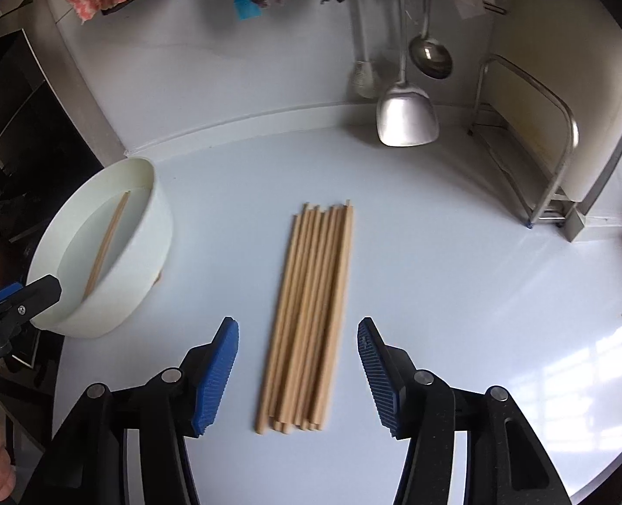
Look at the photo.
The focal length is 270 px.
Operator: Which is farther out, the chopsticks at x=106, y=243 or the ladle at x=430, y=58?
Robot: chopsticks
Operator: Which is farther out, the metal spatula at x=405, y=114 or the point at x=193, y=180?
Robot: point at x=193, y=180
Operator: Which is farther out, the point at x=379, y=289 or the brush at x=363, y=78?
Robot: brush at x=363, y=78
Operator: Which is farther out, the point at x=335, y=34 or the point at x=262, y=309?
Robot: point at x=335, y=34
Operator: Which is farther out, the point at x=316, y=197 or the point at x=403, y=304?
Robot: point at x=316, y=197
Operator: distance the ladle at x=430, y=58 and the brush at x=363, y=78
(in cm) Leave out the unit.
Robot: 11.2
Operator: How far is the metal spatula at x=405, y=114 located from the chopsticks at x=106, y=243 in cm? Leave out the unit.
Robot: 45.7
